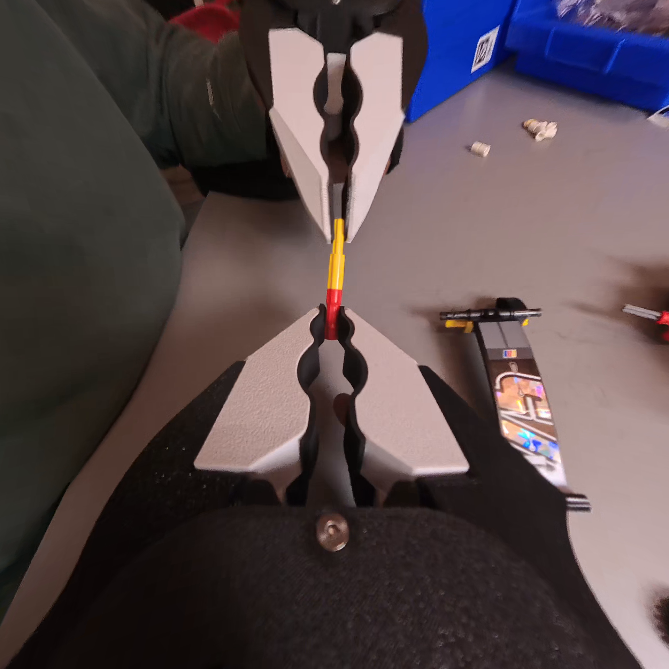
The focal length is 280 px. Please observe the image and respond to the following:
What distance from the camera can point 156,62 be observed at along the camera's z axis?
26.7 cm

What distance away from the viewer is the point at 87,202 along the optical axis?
0.636 ft

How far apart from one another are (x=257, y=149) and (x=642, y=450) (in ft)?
1.209

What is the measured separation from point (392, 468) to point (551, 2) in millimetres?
561

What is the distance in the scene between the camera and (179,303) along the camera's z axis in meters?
0.245

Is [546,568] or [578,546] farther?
[578,546]

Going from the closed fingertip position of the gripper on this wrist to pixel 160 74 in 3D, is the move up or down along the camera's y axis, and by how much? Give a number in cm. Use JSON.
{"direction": "up", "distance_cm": 23.8}

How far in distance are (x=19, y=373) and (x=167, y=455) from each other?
15.8 centimetres

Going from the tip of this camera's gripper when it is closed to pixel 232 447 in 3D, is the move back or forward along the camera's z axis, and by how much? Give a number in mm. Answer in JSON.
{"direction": "back", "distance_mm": 85}

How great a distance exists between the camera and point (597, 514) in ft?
0.406

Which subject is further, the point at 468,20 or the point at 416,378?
the point at 468,20

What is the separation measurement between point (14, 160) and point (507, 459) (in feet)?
0.892

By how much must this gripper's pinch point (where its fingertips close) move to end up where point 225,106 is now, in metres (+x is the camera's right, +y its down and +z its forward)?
(-0.105, -0.204, 0.117)

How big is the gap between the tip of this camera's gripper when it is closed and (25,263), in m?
0.177

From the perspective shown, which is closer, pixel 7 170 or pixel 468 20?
pixel 7 170

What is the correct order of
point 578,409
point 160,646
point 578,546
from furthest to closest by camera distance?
point 578,409 > point 578,546 > point 160,646

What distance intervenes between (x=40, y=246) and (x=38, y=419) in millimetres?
101

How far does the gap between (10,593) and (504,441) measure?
25.5cm

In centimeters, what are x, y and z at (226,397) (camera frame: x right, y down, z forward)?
(-3.1, 1.8, 8.1)

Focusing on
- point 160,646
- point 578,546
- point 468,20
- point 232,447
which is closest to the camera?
point 160,646

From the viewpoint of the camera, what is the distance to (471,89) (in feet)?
1.198

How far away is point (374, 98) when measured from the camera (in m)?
0.129

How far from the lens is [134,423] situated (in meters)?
0.188

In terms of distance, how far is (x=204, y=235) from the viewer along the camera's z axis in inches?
11.49

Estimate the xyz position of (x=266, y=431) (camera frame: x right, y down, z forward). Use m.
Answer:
(-0.017, 0.025, 0.072)

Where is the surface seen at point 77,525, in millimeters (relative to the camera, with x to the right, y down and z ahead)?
(-146, 108, 159)

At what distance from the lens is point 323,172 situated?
120 mm
